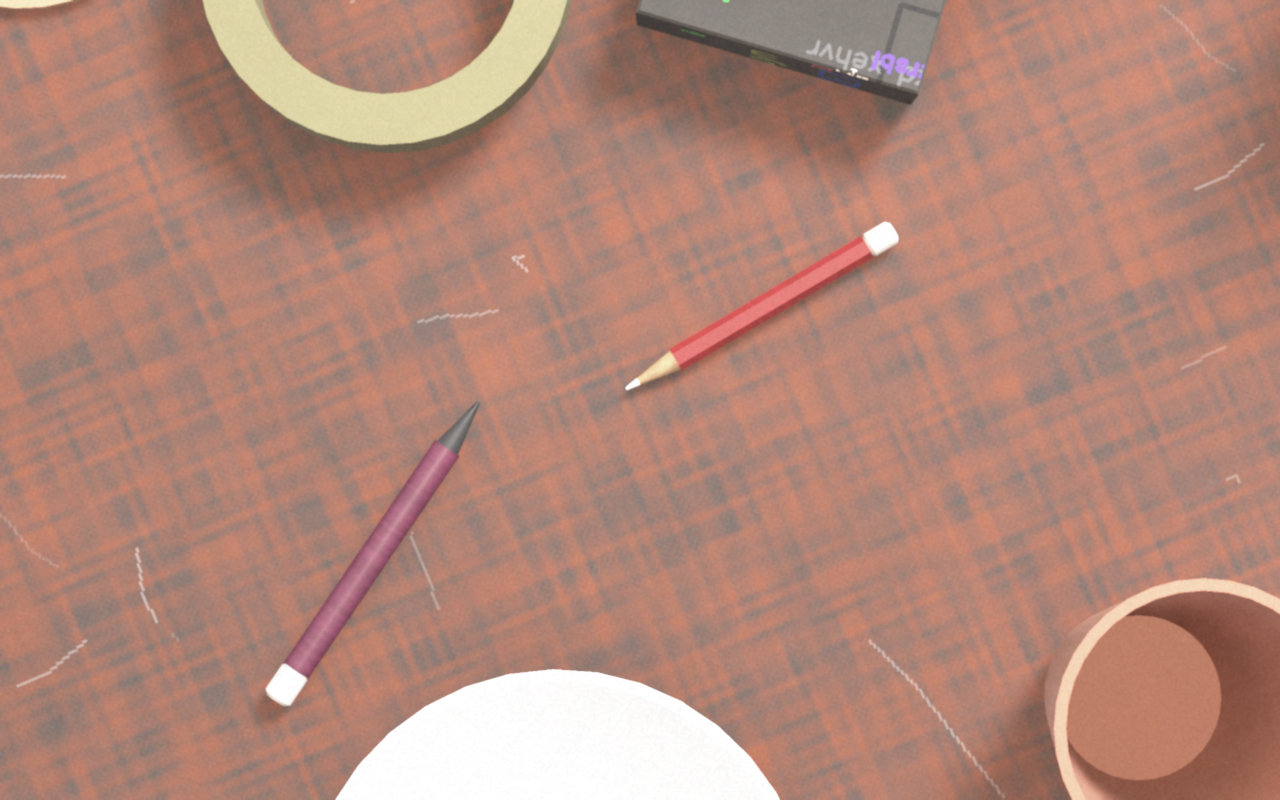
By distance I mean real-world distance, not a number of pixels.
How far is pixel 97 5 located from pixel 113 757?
0.703 feet

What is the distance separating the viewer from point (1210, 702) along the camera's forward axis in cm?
90.2

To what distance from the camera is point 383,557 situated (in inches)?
35.43

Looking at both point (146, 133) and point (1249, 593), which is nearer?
point (1249, 593)

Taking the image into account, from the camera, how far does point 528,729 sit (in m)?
0.893

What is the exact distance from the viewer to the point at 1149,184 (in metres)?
0.909

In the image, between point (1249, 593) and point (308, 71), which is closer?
point (1249, 593)

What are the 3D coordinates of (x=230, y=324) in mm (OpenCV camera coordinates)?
(-117, -22, 909)

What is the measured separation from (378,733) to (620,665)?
0.234ft

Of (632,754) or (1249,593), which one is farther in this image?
(632,754)

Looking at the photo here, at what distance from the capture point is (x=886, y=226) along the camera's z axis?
903 millimetres

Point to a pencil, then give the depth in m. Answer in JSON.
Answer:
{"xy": [771, 303], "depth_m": 0.902}

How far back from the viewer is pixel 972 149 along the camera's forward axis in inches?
35.81

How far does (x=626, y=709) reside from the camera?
886mm

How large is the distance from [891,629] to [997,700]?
0.036 m

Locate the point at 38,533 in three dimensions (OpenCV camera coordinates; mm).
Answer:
(-171, 38, 907)

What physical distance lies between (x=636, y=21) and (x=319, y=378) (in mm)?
136

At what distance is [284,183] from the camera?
0.909 meters
